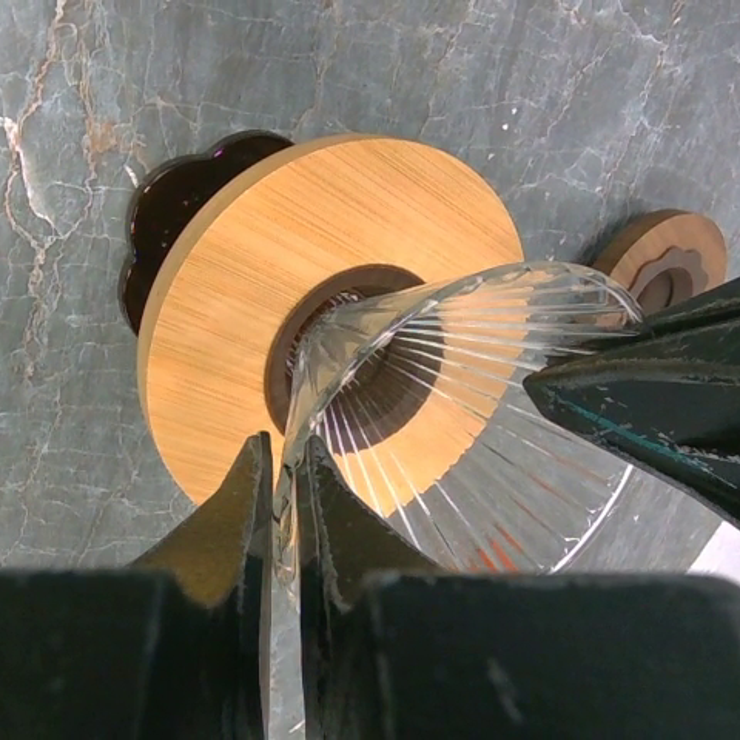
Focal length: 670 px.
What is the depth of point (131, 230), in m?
0.238
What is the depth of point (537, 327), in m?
0.164
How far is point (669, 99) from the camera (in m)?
0.324
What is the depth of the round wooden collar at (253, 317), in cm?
17.0
